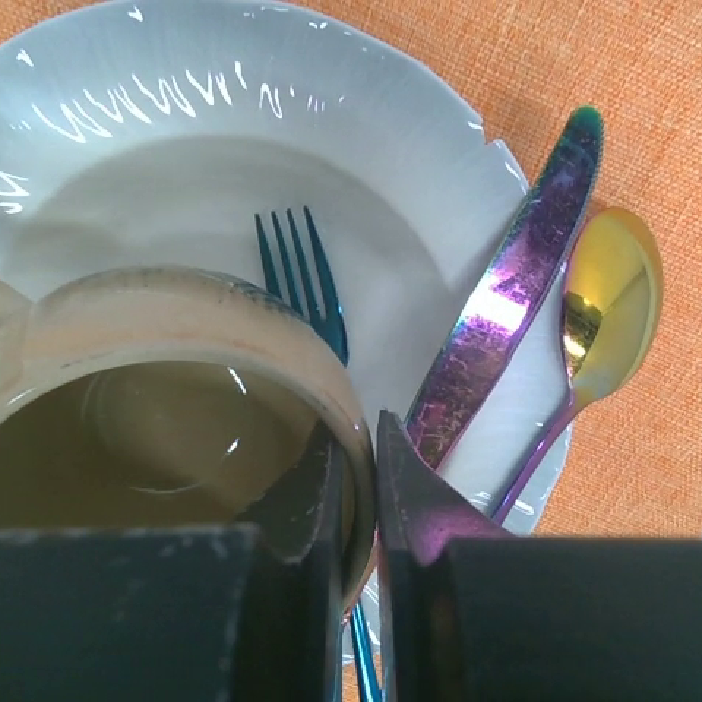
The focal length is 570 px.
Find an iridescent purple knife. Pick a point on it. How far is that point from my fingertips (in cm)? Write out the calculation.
Where the fingertips would meet: at (360, 426), depth ≈ 14.9 cm
Iridescent purple knife: at (511, 293), depth ≈ 15.3 cm
Forward = object depth − fingertip depth = 15.3 − 14.9 = 0.4 cm
Right of the fingertips ≈ 4.0 cm
Down from the fingertips ≈ -3.5 cm
Straight-line distance = √(forward² + right² + down²) = √(0.4² + 4.0² + (-3.5)²) = 5.3 cm
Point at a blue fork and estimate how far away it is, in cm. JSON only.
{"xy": [306, 278], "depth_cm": 17.4}
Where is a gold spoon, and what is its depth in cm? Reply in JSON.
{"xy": [613, 307], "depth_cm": 15.8}
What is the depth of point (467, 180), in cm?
14.9
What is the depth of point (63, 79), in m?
0.139
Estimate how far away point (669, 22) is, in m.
0.169
